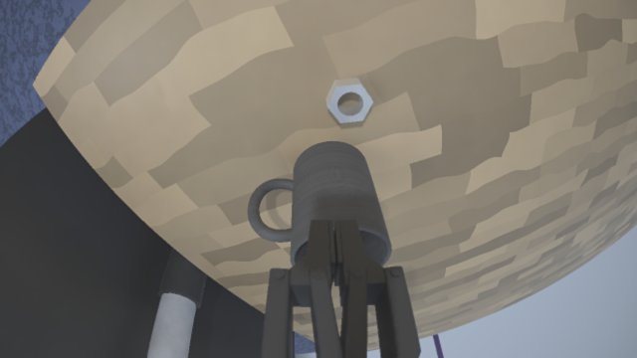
The mug @ 326,196 lies at roughly 18.6 cm from the camera.
Of the nut @ 352,110 and the surface at 476,303, the one nearer the lens is the nut @ 352,110.
Out of the surface at 441,146 and the surface at 433,270, closest to the camera is the surface at 441,146.
The distance of the nut @ 352,110 from the mug @ 326,196 is about 7.7 cm.
The z-distance from the camera to the surface at 496,20 is 16.3 cm.
The surface at 476,68 and the surface at 291,49 are 16.4 cm apart.
